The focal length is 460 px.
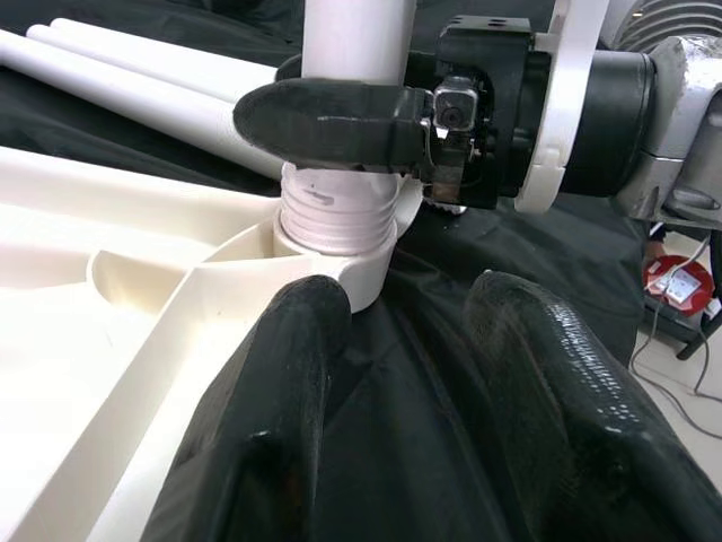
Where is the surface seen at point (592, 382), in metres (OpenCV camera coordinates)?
(0.029, 0.015, 0.060)

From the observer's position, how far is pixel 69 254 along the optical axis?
186 millimetres

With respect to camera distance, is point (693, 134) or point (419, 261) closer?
point (693, 134)

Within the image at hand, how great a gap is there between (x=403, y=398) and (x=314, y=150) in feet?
0.307

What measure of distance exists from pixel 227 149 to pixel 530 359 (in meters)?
0.245

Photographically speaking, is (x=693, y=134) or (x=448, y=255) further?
(x=448, y=255)

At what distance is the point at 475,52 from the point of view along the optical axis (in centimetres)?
13.5

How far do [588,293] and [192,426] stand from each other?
0.768ft

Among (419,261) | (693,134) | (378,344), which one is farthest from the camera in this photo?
(419,261)

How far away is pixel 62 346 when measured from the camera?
0.532ft

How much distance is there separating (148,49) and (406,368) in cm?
33.2

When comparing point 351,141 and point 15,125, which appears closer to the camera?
point 351,141

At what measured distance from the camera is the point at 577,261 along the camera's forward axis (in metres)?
0.269

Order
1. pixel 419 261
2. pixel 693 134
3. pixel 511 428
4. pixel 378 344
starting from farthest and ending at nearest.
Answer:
pixel 419 261 > pixel 378 344 > pixel 693 134 > pixel 511 428

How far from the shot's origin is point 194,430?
2.42 inches

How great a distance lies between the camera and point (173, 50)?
1.172 ft

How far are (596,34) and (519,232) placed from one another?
0.543 feet

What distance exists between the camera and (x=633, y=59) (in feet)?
0.461

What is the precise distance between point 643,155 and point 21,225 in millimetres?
251

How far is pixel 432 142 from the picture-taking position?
13.9cm

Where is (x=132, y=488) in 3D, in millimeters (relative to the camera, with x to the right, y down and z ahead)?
(-66, 61, 127)

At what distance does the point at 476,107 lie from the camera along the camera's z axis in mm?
134

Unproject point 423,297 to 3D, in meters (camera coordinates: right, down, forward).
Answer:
(0.026, 0.012, 0.217)
